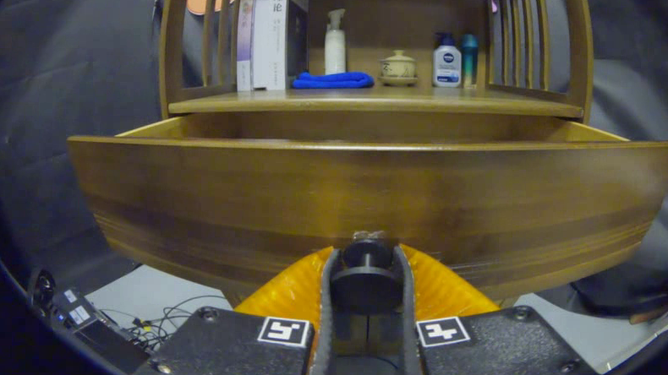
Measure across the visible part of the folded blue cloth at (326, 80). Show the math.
Physical size ≈ 14.4 cm
Edges: (293, 80), (374, 80)
Apparent size = 374 - 293 = 81 px
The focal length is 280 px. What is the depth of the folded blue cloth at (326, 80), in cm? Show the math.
Distance from the camera = focal length × physical size / apparent size = 280 × 14.4 / 81 = 49.8 cm
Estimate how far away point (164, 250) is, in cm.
15.9
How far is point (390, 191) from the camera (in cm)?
14.3
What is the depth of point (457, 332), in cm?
6.0
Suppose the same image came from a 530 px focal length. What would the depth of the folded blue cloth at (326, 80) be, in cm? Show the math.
Distance from the camera = focal length × physical size / apparent size = 530 × 14.4 / 81 = 94.2 cm
